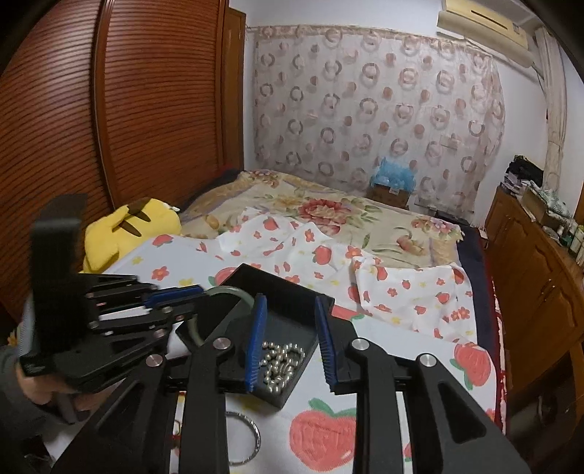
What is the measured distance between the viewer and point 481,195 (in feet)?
4.58

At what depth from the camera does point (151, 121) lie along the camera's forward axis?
72.8 centimetres

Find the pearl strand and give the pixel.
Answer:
(283,362)

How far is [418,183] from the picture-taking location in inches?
66.02

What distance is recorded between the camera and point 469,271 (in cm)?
73.9

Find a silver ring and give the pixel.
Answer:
[252,438]

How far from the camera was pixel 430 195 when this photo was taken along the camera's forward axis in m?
1.66

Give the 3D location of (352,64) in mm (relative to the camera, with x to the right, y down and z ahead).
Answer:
(513, -1508, 1358)

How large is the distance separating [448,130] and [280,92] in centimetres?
151.3

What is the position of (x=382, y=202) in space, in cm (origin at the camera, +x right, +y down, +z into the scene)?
(73.7, -35.3, 168.0)

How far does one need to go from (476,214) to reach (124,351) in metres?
2.28

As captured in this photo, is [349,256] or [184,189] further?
[184,189]

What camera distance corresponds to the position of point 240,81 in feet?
5.55

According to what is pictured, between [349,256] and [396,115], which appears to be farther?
[396,115]

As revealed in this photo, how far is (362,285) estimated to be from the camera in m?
0.64

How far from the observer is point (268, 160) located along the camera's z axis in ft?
7.23

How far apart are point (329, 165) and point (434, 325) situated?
1.77 metres

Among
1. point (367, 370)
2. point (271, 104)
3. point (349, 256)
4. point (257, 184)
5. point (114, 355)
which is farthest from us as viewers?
point (271, 104)

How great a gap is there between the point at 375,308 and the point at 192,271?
48.8 centimetres
